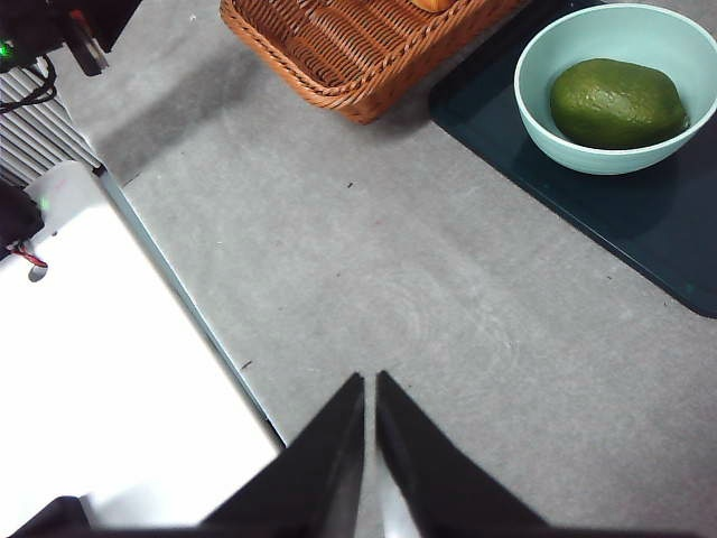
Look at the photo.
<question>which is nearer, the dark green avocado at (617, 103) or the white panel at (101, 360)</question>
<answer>the dark green avocado</answer>
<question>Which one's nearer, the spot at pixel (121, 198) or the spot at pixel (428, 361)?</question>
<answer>the spot at pixel (428, 361)</answer>
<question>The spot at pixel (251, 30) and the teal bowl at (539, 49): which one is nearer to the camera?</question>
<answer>the teal bowl at (539, 49)</answer>
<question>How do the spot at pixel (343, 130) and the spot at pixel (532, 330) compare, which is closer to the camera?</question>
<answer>the spot at pixel (532, 330)</answer>
